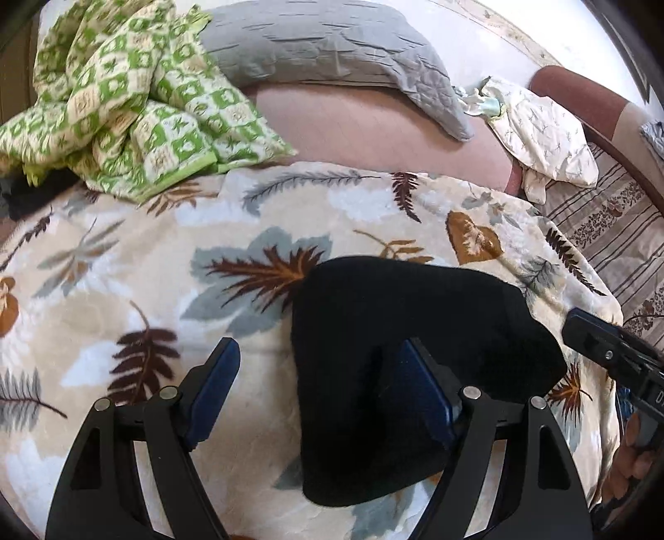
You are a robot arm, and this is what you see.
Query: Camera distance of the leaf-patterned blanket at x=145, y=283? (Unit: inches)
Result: 8.2in
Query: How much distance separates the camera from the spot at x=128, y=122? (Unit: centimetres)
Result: 25.1cm
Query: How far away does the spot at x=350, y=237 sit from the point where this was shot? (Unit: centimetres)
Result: 29.7cm
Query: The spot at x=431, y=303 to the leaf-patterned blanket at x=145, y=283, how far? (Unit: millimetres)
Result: 250mm
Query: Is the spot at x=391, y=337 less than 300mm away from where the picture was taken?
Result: yes
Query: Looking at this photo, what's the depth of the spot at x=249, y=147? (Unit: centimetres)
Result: 34.4cm
